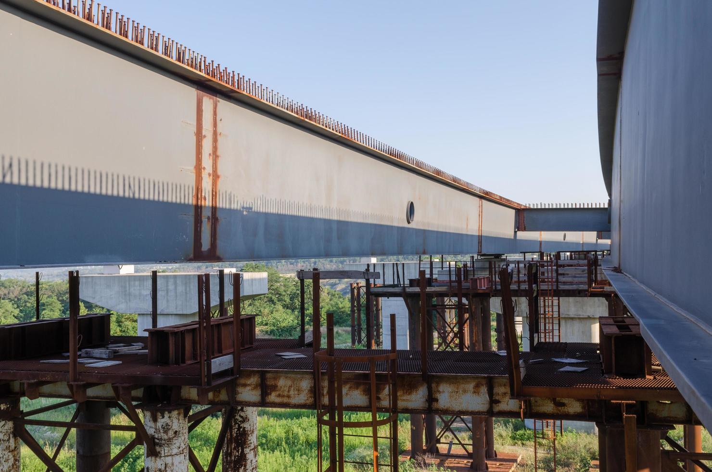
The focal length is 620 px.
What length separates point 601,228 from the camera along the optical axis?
33.3 metres

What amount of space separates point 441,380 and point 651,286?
332 cm

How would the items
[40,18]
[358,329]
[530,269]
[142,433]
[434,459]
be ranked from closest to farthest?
[40,18], [142,433], [530,269], [434,459], [358,329]

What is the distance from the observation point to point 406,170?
17516 mm

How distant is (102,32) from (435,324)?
64.9 feet

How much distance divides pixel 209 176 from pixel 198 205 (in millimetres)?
503

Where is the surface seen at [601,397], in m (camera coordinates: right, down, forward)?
(2.96, 1.94, 7.50)

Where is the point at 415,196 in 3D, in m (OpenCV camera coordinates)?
(1.77, -1.17, 18.36)

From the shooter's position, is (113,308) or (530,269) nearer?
(530,269)

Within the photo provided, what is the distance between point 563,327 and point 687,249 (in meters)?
23.0

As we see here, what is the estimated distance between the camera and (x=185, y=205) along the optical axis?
340 inches

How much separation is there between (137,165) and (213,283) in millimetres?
24591

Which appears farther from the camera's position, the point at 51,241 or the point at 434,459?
the point at 434,459

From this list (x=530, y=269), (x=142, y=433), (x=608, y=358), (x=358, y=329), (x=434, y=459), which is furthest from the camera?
(x=358, y=329)

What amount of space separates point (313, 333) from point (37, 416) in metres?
36.3

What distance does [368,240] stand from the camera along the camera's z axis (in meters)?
14.7

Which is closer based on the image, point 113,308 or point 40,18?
point 40,18

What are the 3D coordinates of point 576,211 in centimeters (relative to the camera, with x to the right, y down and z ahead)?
(1177, -130, 3319)

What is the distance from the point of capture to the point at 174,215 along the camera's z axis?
8.40 metres

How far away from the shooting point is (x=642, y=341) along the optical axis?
7.82 metres

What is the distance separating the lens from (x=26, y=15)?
642 cm

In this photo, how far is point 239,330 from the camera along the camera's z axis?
9.49m

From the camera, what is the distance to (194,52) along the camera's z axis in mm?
8562
